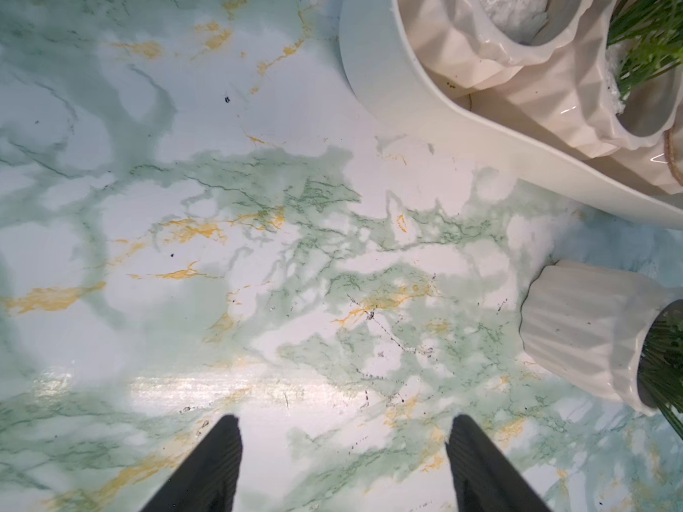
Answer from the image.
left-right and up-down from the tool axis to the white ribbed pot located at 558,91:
Right 5 inches and up 3 inches.
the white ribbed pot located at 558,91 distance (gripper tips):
7 inches.
